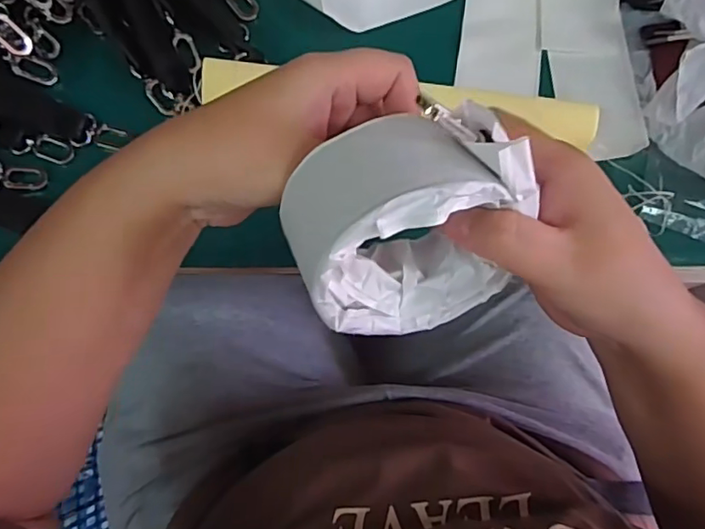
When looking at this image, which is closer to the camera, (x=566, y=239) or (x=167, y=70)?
(x=566, y=239)

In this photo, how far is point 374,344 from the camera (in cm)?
52.5

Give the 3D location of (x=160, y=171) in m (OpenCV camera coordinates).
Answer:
(-0.078, -0.037, 0.224)

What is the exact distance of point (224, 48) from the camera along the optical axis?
42.2 cm

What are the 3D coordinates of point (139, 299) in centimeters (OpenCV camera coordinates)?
(-10.2, 1.7, 26.2)

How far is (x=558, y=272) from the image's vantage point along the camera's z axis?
22.0 centimetres

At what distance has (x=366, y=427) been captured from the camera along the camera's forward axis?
35.9cm

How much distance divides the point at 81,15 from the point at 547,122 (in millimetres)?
350

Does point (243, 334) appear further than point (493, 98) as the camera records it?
Yes

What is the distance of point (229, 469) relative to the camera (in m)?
0.407

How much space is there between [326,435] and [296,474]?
0.040 meters

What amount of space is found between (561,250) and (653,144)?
25.3 centimetres

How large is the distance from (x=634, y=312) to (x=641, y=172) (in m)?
0.225

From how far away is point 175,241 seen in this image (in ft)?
0.824

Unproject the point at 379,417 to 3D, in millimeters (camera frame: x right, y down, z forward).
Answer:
(19, 108, 380)

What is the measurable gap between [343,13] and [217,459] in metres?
0.354

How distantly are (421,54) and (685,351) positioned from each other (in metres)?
0.292

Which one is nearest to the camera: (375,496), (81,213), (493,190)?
(493,190)

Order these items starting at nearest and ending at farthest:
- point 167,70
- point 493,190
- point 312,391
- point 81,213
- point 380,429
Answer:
point 493,190
point 81,213
point 380,429
point 167,70
point 312,391

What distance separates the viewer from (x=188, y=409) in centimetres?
44.3

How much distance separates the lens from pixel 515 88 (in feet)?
1.404

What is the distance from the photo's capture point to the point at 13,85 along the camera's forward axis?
39.5 centimetres

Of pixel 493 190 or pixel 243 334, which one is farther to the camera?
pixel 243 334
